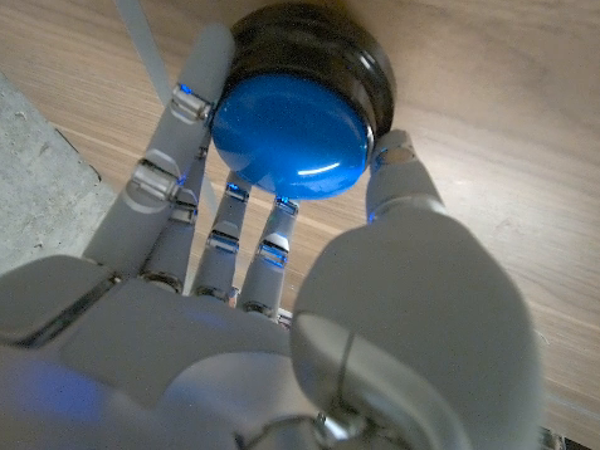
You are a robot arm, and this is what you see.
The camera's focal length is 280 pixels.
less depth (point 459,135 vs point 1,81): point 459,135
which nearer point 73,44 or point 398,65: point 398,65
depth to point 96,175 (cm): 40.3
